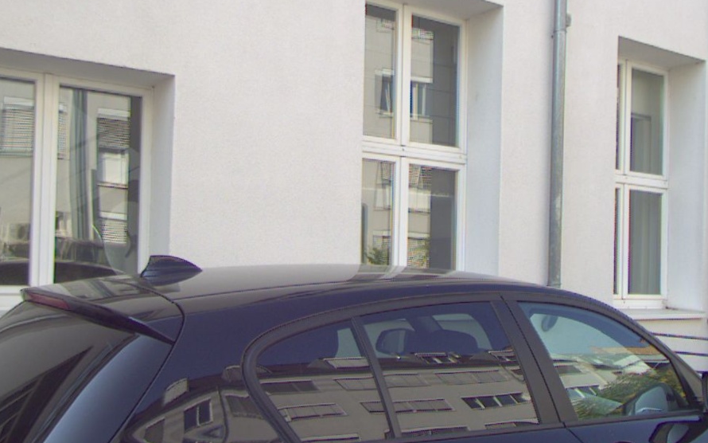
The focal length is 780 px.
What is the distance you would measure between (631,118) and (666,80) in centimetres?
51

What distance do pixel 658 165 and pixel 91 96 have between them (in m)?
5.65

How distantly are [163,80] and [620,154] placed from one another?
5314mm

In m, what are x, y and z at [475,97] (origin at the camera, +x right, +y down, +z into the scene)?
(0.98, -0.97, 6.61)

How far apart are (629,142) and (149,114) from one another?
5639 mm

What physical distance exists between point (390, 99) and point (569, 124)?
172cm

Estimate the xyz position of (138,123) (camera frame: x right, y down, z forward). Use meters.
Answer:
(-1.44, -0.62, 5.12)

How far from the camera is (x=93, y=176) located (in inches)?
344

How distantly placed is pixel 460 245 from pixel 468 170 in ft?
1.99

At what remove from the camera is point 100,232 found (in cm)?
541

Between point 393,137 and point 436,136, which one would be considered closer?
point 393,137

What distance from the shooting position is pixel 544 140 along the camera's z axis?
670cm

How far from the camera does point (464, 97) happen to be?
6712 mm

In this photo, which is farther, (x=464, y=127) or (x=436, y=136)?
(x=436, y=136)

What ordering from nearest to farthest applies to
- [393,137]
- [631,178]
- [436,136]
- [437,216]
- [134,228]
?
[134,228] < [393,137] < [436,136] < [437,216] < [631,178]

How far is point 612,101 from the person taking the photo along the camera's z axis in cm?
799

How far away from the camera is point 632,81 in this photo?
28.4 feet

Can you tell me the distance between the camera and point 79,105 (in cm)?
667

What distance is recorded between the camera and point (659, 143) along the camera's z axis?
27.4ft

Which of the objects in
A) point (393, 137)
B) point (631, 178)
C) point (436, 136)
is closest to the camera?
point (393, 137)

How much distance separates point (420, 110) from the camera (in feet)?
24.9

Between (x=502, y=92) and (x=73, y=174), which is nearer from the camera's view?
(x=502, y=92)

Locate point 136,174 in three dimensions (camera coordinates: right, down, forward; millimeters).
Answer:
(-1438, -298, 5080)
